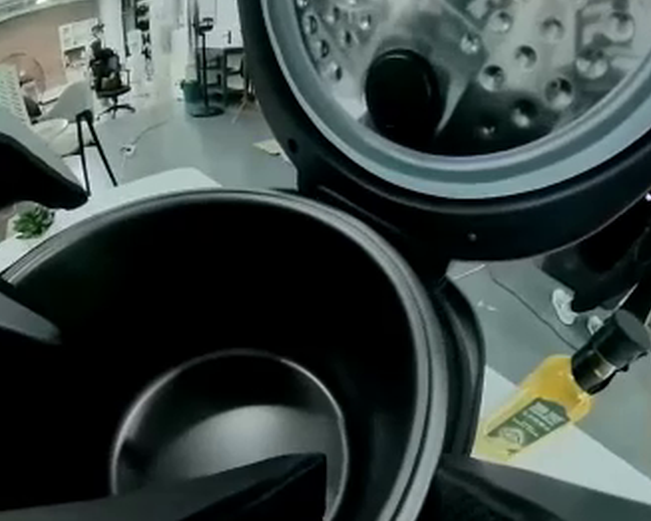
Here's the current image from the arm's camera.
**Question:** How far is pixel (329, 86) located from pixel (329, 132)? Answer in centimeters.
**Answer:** 2.9

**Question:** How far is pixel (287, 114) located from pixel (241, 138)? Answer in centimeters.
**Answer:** 303.1

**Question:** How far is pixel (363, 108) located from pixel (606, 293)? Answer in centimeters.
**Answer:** 172.5

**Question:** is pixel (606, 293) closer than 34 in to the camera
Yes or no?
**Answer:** no

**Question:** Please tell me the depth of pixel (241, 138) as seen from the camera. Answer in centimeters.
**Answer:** 291.2

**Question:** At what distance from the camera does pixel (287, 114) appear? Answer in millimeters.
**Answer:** 203

